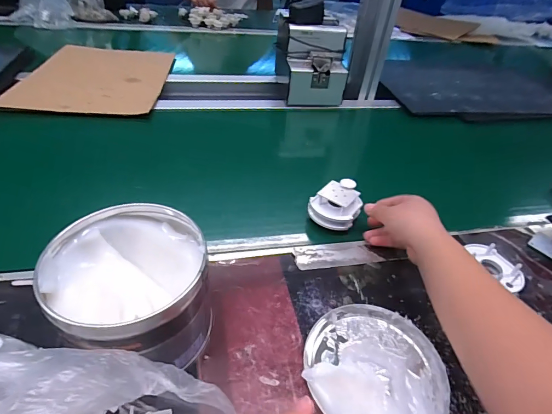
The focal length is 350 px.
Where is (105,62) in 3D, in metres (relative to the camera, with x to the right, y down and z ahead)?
(-0.406, -0.345, 0.845)

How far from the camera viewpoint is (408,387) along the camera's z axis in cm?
32.0

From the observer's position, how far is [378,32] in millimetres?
745

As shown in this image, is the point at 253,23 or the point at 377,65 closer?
the point at 377,65

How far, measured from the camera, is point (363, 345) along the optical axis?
352 millimetres

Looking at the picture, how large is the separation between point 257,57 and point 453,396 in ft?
5.527

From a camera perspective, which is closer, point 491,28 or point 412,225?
point 412,225

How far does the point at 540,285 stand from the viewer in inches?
17.09

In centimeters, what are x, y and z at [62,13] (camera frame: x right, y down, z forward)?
(-60.5, -54.7, 100.2)

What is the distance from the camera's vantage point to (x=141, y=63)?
0.869m

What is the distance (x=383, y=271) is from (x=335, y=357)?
5.21 inches

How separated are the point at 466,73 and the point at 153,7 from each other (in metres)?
1.061

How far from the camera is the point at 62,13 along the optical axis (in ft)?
3.291

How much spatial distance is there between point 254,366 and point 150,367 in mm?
110

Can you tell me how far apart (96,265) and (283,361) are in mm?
193

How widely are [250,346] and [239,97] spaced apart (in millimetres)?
671

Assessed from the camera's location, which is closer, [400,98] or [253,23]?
[400,98]

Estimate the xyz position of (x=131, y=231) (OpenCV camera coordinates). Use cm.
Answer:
(-13.6, 2.3, 33.4)

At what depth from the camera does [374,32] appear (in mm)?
747

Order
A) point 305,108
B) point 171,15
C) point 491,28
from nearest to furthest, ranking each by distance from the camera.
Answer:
point 305,108 < point 171,15 < point 491,28

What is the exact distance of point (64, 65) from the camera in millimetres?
816

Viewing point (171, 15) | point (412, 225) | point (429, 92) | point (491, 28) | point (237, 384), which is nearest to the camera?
point (237, 384)

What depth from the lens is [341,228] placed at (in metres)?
0.466
